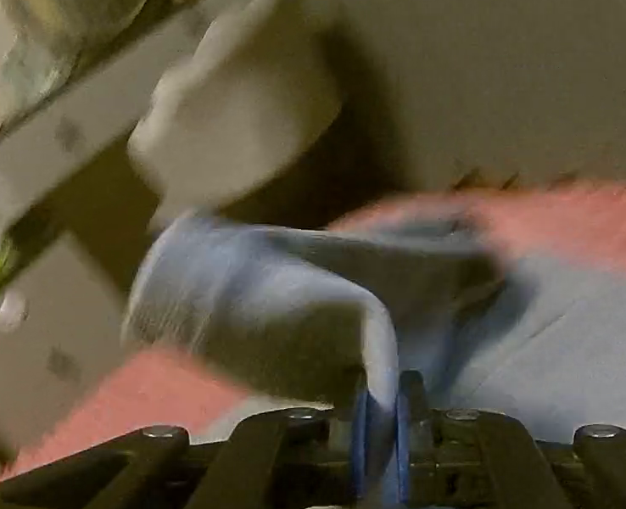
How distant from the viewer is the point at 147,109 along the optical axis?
1347 mm

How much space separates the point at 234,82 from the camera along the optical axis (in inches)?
45.48

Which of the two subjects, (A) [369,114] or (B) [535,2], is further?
(A) [369,114]

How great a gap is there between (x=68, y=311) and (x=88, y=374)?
0.15 m

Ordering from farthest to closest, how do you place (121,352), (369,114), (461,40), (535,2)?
1. (369,114)
2. (121,352)
3. (461,40)
4. (535,2)

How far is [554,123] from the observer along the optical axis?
1119 mm

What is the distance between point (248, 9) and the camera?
111.9 centimetres

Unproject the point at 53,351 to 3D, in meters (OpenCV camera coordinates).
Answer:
(-0.566, 0.210, 1.296)

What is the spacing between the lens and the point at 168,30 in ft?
4.44

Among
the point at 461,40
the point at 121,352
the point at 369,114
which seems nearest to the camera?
the point at 461,40

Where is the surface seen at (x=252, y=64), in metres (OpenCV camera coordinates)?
(-0.118, -0.355, 1.160)

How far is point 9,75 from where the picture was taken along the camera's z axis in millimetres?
1431

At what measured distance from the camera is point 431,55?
125.8 cm

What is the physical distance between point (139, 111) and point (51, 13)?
0.50 meters

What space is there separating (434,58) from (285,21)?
0.32 m

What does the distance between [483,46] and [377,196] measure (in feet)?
2.27

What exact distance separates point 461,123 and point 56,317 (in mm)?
968

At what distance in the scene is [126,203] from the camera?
1392mm

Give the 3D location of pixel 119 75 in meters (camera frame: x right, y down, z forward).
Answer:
(-0.429, -0.385, 1.314)

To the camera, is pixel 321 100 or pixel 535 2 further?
pixel 321 100

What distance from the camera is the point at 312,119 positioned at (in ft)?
4.28

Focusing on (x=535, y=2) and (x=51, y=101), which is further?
(x=51, y=101)

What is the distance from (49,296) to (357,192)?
88.5cm
